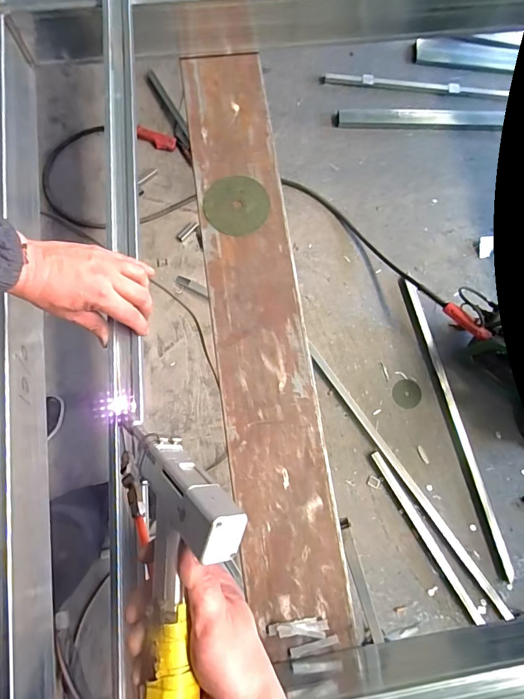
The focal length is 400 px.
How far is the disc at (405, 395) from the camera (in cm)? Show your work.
Opposite edges: (407, 378), (407, 409)
Real size ≈ 10.4 cm
Apparent size = 409 - 378 = 31 px
Depth = focal length · real size / apparent size = 400 · 10.4 / 31 = 134.2 cm
